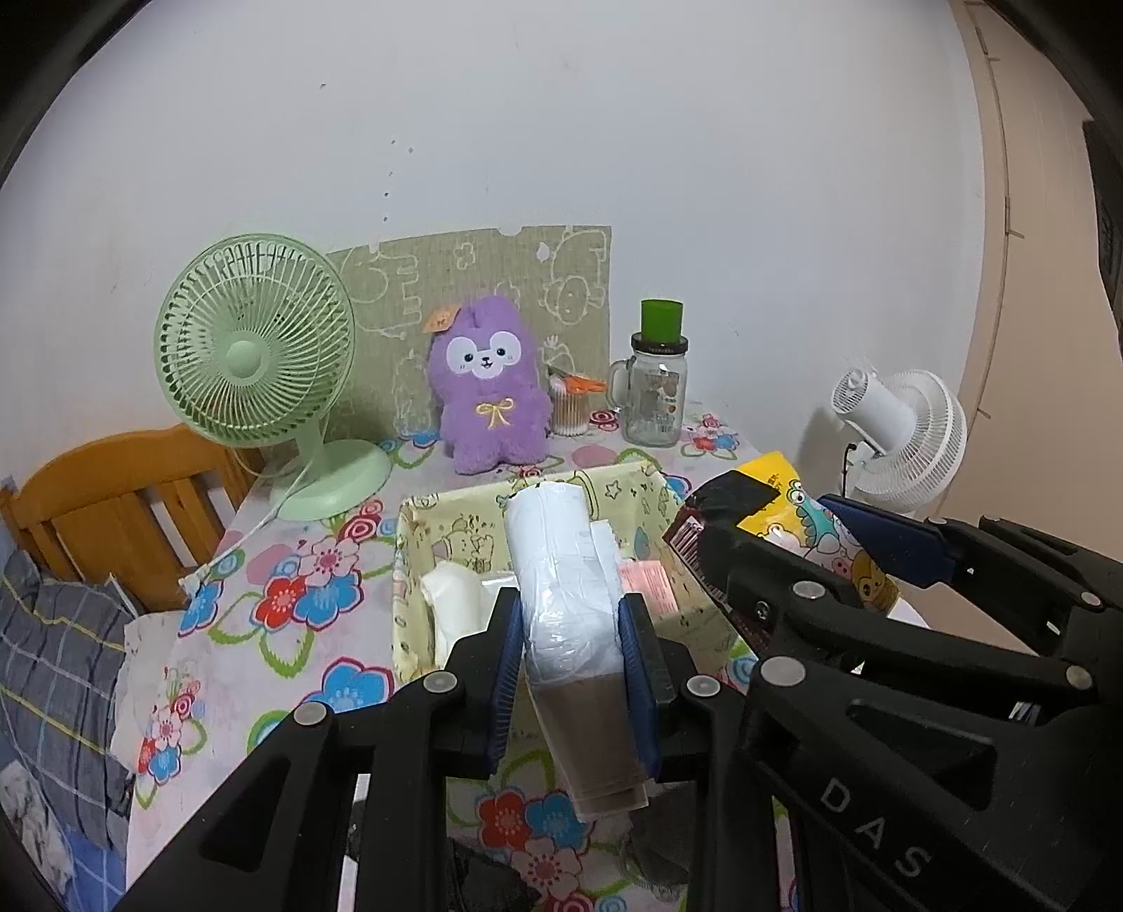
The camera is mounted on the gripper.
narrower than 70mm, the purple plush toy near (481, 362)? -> No
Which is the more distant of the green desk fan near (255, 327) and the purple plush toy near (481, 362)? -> purple plush toy
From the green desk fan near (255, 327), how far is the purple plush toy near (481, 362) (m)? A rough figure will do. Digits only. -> 0.27
